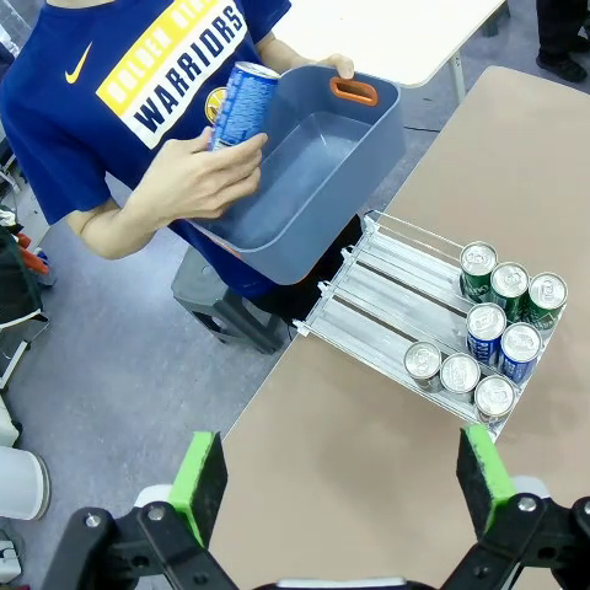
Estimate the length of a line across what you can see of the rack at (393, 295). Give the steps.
Actual size ~ 25.8 cm
Edges: (387, 375), (456, 243)
Size in the image = sqrt((456 - 387)**2 + (375 - 243)**2) = 149 px
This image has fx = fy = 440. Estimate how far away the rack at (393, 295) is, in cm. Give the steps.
Depth = focal length * actual size / size in the image = 440 * 25.8 / 149 = 76.2 cm
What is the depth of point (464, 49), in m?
2.23
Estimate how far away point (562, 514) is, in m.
0.09
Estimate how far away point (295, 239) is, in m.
0.49
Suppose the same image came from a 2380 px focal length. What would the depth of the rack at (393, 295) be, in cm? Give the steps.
Depth = focal length * actual size / size in the image = 2380 * 25.8 / 149 = 412.1 cm
